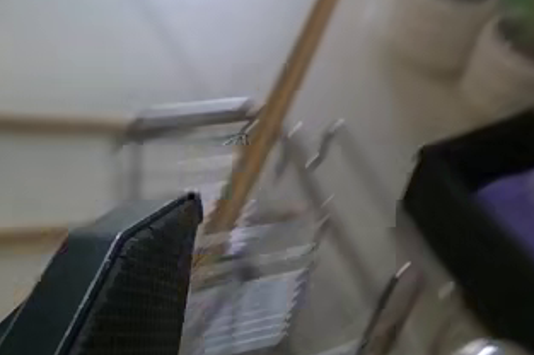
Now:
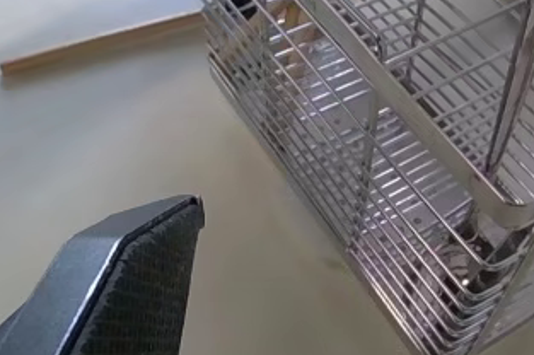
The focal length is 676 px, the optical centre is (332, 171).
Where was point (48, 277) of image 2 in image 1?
on the gripper
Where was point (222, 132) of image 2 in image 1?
hidden
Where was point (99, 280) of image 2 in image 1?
on the gripper
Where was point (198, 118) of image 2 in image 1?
hidden
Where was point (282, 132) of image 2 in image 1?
out of view
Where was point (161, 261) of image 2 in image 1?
on the gripper
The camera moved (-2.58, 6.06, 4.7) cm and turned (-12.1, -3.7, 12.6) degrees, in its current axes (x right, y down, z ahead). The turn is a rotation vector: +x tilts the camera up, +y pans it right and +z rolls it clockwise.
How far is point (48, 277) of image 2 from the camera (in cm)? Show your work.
Same point in image 1: it moves with the camera, so can't triangulate
Depth ~ 7.0 cm
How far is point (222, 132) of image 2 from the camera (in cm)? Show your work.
Same point in image 1: hidden, so can't triangulate
Depth ~ 35.2 cm
